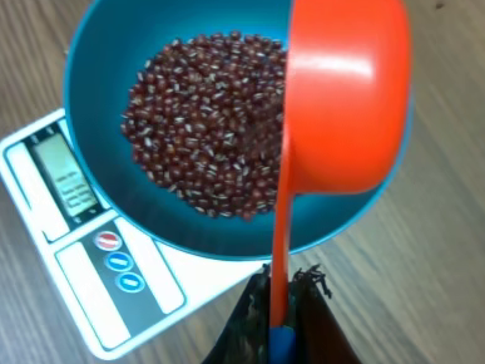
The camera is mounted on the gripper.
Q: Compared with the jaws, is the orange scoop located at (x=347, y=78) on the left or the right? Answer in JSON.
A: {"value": "right"}
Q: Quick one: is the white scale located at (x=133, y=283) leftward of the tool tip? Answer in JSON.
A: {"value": true}
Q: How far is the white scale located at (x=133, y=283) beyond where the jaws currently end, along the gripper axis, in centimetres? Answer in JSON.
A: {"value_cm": 11.6}
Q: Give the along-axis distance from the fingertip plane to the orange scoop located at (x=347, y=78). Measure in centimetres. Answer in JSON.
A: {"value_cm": 2.0}
